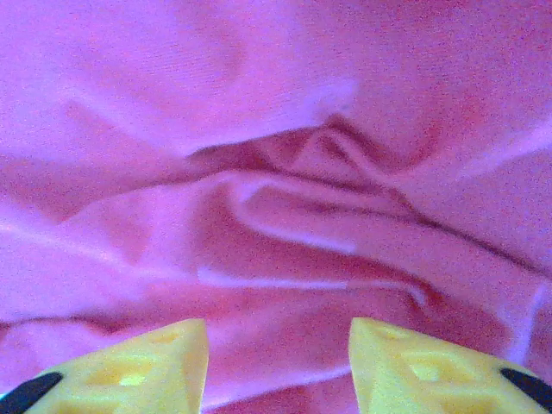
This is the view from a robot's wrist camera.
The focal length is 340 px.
closer to camera (point (193, 391) vs point (216, 165)) ... point (193, 391)
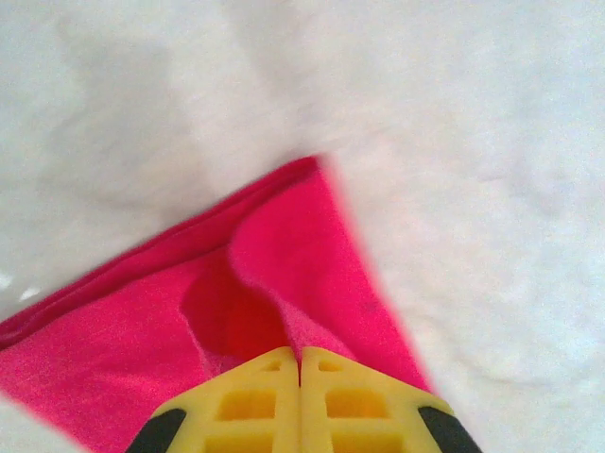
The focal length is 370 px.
closer to camera (point (46, 239) vs point (346, 282)) ... point (46, 239)
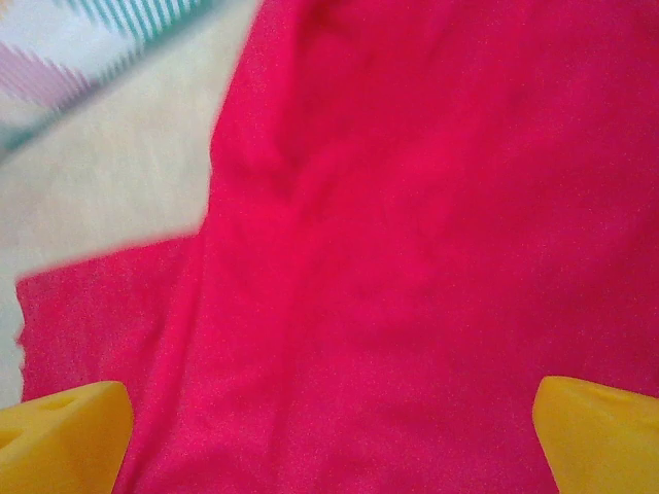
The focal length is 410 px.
closer to camera (point (579, 428) vs point (653, 336)) ... point (579, 428)
